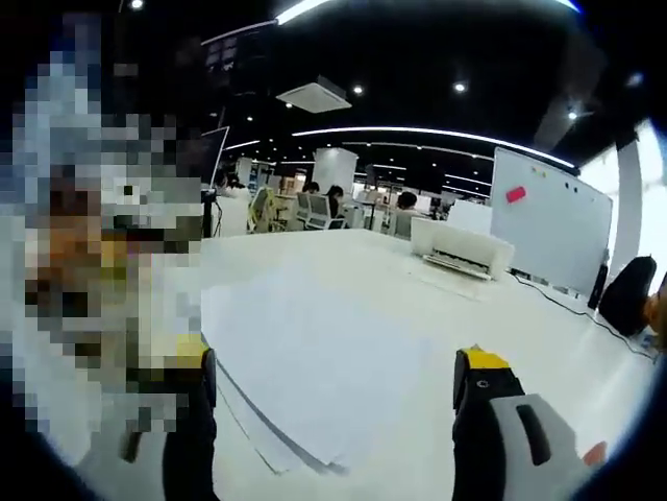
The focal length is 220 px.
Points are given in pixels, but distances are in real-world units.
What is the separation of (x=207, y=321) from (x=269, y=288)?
0.465 feet

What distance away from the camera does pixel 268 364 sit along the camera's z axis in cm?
20.1

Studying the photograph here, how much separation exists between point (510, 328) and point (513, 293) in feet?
1.024

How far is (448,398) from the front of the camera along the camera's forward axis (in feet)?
0.566

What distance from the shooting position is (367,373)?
21.2 centimetres

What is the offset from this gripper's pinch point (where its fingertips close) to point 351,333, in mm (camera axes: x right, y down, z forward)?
(14, 52, 157)

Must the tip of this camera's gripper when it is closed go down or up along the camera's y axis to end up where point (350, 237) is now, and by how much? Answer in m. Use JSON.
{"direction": "up", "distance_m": 0.132}

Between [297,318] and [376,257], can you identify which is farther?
[376,257]

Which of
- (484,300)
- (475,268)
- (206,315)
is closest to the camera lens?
(206,315)

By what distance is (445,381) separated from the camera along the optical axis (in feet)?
0.652

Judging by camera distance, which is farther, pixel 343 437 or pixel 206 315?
pixel 206 315

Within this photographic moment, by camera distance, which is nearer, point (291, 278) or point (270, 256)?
point (291, 278)

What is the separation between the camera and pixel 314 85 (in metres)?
2.479

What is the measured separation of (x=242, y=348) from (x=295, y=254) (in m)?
0.404

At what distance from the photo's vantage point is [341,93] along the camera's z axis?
2.787 m

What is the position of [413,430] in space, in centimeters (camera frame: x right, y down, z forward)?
(7.0, 15.4, 13.6)

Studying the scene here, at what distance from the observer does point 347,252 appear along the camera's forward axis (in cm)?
71.7

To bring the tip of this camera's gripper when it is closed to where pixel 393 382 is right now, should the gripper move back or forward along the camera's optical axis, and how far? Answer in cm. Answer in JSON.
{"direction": "forward", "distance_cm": 7.2}

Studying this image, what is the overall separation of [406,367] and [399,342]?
5.2 cm

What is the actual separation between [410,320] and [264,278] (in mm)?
281

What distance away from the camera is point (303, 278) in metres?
0.449

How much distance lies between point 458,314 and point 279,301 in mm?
334

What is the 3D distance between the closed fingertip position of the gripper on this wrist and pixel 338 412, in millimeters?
88

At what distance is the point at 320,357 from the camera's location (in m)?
0.228

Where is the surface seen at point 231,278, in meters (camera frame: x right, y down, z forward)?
(-0.194, 0.045, 0.386)

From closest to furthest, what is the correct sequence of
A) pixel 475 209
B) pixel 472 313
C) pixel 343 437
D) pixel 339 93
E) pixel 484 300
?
pixel 343 437 → pixel 472 313 → pixel 484 300 → pixel 475 209 → pixel 339 93

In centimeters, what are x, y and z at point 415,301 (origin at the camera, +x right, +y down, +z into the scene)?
(16.5, 9.4, 41.3)
